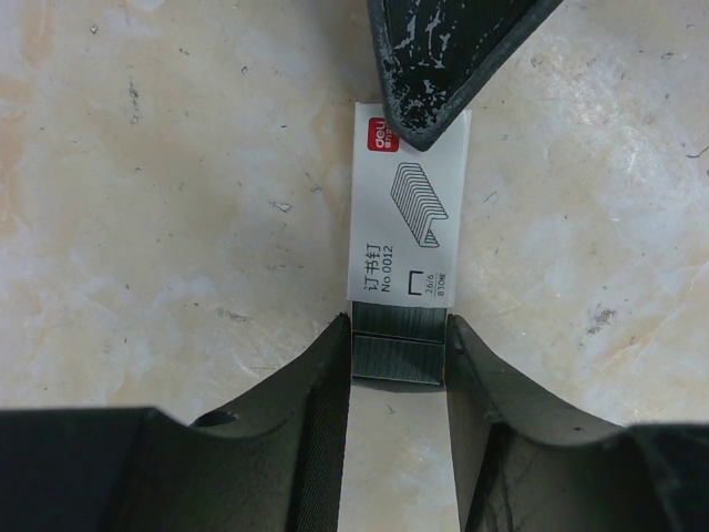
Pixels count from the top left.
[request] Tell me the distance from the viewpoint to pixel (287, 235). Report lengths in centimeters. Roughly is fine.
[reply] 15 cm or so.
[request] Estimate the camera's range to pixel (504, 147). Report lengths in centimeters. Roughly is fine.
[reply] The camera is 14 cm from pixel (504, 147).
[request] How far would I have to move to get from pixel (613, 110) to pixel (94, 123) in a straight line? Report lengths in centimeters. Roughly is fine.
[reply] 15 cm
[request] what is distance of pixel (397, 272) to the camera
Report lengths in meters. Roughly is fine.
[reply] It's 0.13 m away.
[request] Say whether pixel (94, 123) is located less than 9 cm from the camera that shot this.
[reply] No
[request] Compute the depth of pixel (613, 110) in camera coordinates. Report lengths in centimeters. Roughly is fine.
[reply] 13 cm.
